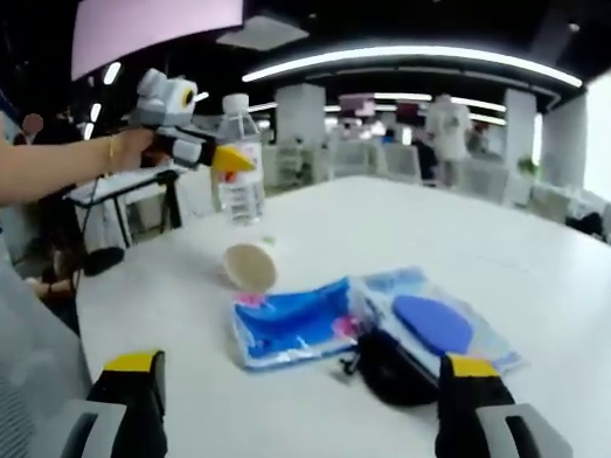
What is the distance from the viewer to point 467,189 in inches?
77.04

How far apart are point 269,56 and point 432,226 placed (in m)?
4.80

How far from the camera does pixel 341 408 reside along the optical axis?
0.16 m

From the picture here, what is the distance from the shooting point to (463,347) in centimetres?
16.9

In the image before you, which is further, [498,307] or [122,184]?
[122,184]

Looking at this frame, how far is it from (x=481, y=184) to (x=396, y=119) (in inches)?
63.28

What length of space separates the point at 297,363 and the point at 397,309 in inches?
4.67

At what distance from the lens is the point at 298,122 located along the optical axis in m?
5.14

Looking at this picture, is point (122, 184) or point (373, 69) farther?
point (373, 69)

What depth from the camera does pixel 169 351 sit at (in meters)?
0.21

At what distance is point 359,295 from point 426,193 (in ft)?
2.45

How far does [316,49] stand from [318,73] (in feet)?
4.17

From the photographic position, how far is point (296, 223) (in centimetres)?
56.0

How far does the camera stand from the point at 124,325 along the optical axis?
0.24 m

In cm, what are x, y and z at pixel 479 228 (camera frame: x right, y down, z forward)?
(45.5, -1.1, 53.4)

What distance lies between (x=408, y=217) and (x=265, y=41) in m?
3.48

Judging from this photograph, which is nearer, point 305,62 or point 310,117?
point 305,62

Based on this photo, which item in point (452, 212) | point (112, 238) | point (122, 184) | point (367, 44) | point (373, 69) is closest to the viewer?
point (122, 184)

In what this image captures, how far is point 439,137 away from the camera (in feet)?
7.21

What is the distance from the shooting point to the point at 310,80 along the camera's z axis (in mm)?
4995

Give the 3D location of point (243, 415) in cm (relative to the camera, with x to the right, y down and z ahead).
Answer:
(-4.9, 14.8, 15.3)

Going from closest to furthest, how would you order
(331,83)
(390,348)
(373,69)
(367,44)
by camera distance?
(390,348) < (367,44) < (373,69) < (331,83)

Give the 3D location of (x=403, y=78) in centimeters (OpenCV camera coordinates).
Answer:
(217.6, -336.2, 446.4)
